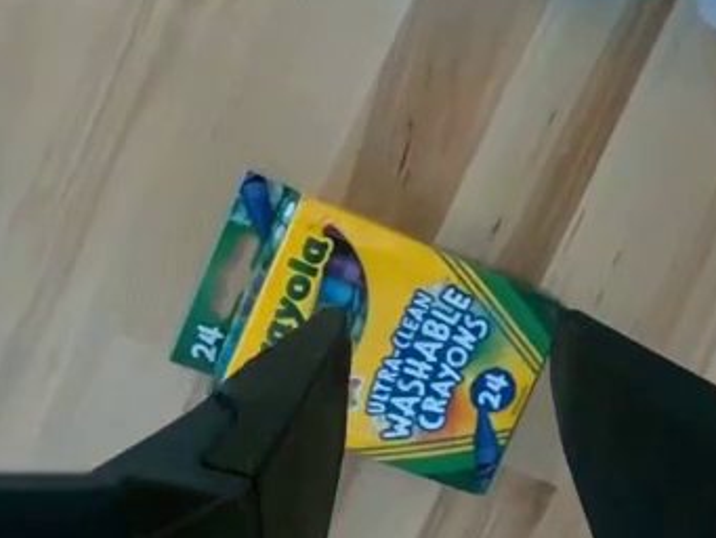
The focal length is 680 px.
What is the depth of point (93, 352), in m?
0.238
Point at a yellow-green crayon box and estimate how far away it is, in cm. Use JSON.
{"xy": [448, 322], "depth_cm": 22.8}
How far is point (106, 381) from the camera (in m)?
0.240
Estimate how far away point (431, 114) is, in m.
0.248
